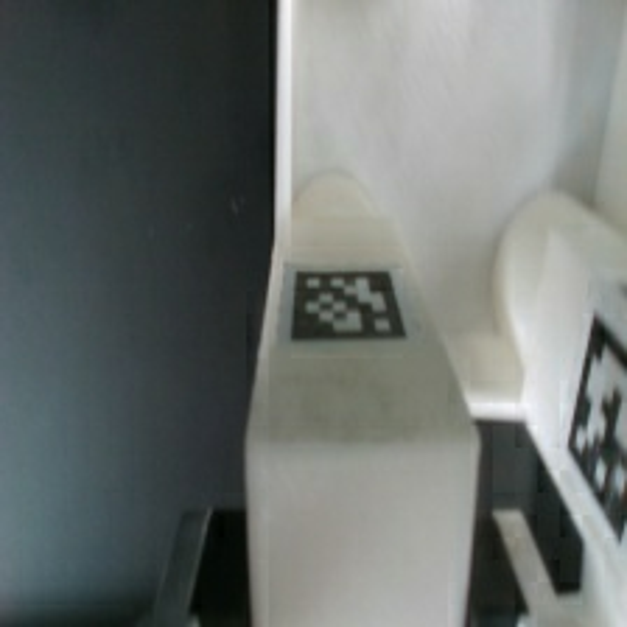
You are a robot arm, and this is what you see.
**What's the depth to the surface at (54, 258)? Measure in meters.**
It's about 0.15 meters away.

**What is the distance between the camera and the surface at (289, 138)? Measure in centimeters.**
13 centimeters or so.

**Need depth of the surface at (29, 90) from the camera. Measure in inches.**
It's roughly 5 inches from the lens.

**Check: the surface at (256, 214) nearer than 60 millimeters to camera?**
No

